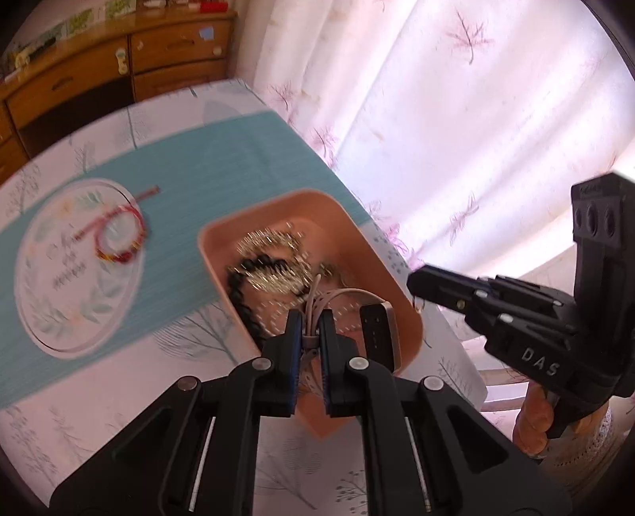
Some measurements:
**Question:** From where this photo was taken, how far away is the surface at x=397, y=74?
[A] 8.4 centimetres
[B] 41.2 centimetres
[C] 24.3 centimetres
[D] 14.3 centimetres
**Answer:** C

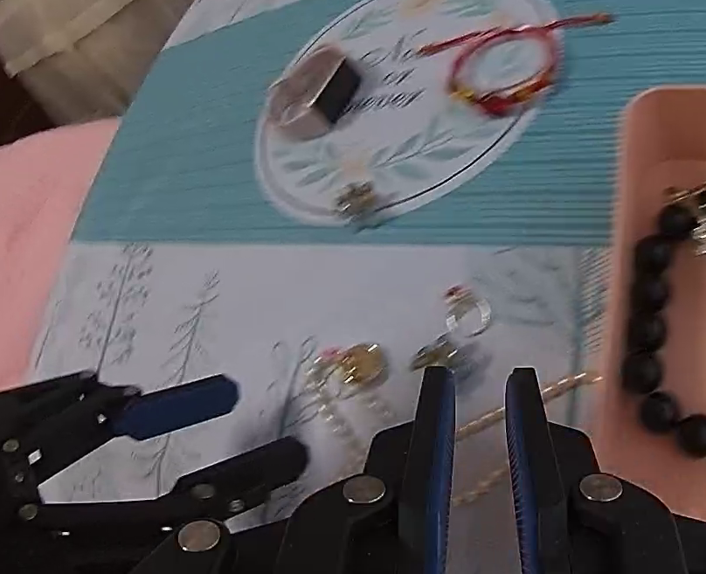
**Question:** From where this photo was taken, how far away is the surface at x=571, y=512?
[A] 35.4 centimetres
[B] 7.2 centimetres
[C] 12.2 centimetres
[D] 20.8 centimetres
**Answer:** B

